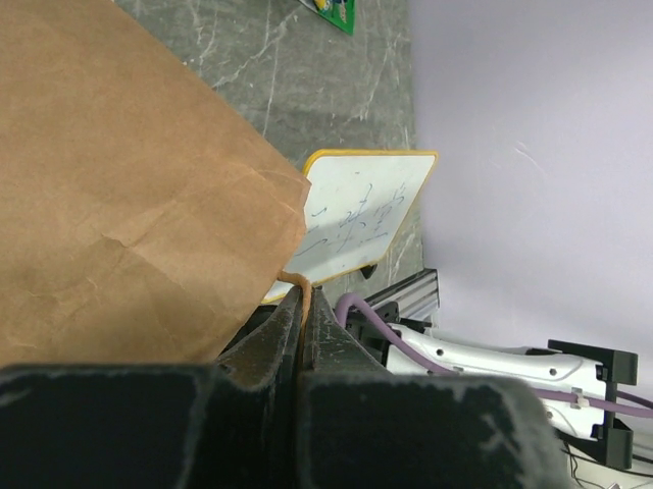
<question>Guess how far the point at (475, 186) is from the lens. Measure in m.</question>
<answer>Estimated at 0.835 m.</answer>
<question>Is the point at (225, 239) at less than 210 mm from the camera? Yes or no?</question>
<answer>yes</answer>
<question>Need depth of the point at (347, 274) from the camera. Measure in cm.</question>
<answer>Estimated at 67.7 cm.</answer>
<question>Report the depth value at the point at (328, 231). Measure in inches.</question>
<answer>It's about 20.2 in away.</answer>
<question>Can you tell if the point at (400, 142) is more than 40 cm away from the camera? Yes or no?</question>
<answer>yes</answer>
